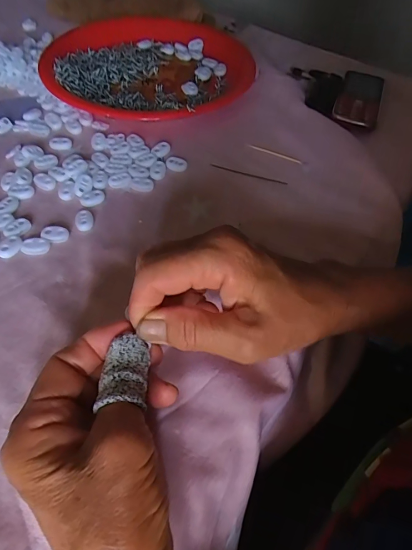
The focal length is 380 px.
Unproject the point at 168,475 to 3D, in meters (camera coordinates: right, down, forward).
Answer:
(-0.021, 0.115, 0.215)

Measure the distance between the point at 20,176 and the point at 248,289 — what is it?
0.26 metres

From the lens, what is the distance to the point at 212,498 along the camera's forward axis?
21.4 cm

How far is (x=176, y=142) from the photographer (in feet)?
1.27

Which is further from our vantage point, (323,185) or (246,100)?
(246,100)

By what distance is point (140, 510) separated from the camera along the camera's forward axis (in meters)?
0.15

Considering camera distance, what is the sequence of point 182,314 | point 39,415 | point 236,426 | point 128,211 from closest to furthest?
point 39,415 < point 182,314 < point 236,426 < point 128,211

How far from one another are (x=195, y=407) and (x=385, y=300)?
135mm

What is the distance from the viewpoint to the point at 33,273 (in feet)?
0.97

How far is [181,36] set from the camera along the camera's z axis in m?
0.53

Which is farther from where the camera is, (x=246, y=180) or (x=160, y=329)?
(x=246, y=180)

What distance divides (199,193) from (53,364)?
8.50 inches

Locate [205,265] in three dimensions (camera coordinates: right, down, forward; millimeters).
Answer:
(0, -5, 197)

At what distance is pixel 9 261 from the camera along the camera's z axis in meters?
0.30

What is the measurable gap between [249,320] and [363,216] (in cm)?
21.0

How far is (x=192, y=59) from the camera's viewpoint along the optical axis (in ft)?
1.68

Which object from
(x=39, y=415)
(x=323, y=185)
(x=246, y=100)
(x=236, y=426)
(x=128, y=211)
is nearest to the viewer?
(x=39, y=415)

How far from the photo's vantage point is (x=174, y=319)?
0.667 feet

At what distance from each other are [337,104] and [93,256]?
337 mm

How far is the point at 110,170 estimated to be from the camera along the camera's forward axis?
14.39 inches

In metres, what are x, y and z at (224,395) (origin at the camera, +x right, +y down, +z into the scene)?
(0.012, 0.077, 0.240)

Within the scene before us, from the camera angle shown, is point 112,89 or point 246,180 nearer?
point 246,180

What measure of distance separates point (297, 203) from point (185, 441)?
0.24 metres
